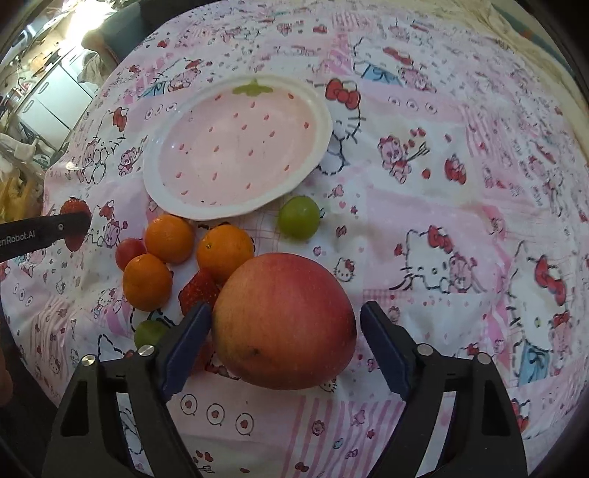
Input: depth of the pink strawberry-shaped plate near <236, 147>
Measure in meters.
Output: 0.22 m
Input: Identify whichever of the cherry tomato near <129, 252> and the large red-yellow apple near <284, 324> lies farther from the camera.
Output: the cherry tomato
Input: Depth estimate for the point at <445, 254>, please. Measure in meters.
Output: 0.14 m
Input: Looking at this photo, what's the depth of the point at <402, 316> in meters?
Output: 0.13 m
Input: how far the large red-yellow apple near <284, 324> from the cherry tomato near <129, 252>
Measure in meters.
Output: 0.17 m
Input: Pick the farther one: the point at <438, 159> or the point at <246, 350>.
Output: the point at <438, 159>
